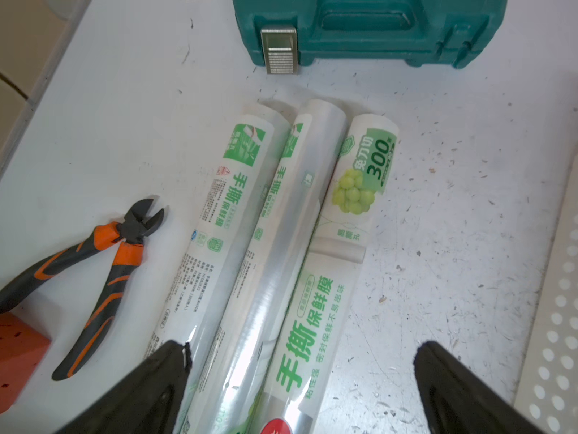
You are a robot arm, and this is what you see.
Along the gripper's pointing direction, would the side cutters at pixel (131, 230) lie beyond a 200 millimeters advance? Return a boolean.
false

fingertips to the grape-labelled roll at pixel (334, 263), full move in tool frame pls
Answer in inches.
1.0 inches right, 1.1 inches down, 3.5 inches forward

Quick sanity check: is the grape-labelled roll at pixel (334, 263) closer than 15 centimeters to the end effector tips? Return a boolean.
true

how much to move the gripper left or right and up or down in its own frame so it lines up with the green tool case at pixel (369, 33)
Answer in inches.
2.5 inches right, 5.1 inches up

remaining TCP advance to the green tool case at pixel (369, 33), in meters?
0.211 meters

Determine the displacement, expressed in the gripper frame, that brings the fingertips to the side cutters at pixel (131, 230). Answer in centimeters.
15.7 centimeters left, 2.4 centimeters down, 13.1 centimeters forward

